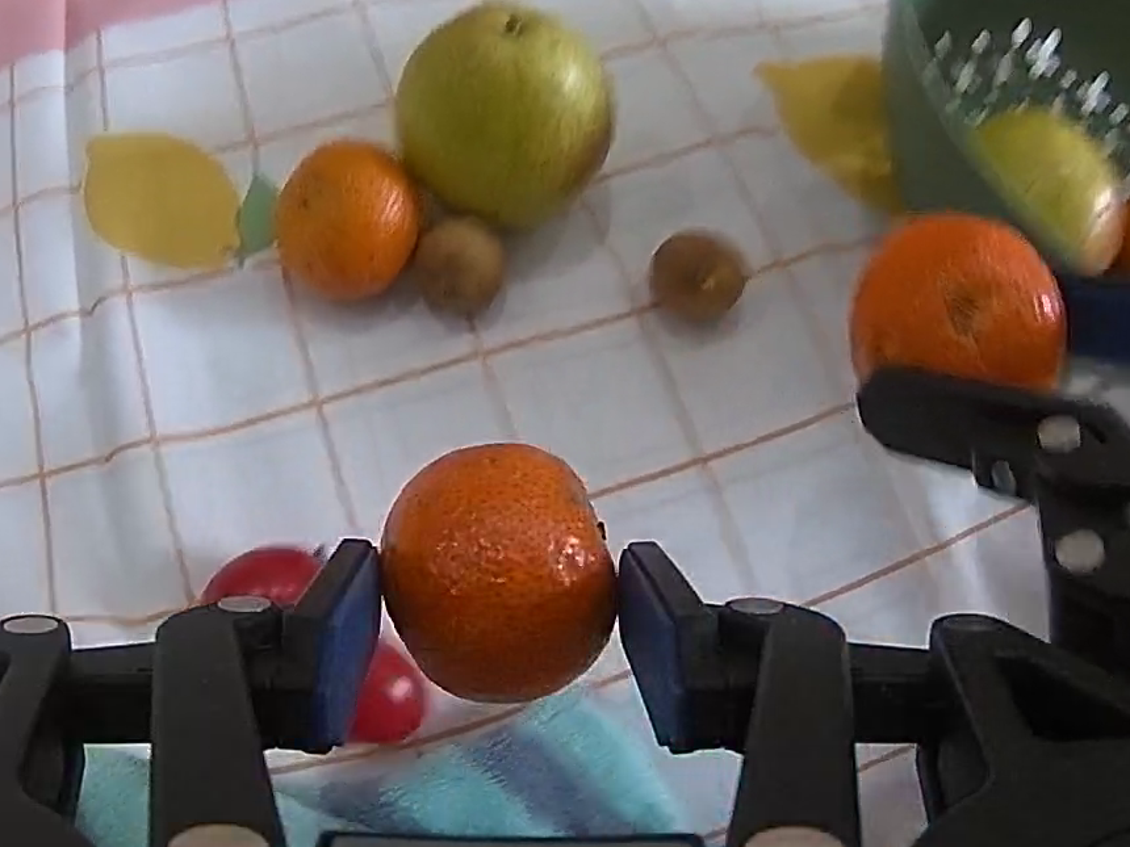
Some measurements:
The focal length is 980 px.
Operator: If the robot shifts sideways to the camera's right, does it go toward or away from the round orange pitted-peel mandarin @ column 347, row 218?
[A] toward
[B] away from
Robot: B
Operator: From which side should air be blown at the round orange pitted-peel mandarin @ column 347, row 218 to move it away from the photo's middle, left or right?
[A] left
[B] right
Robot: B
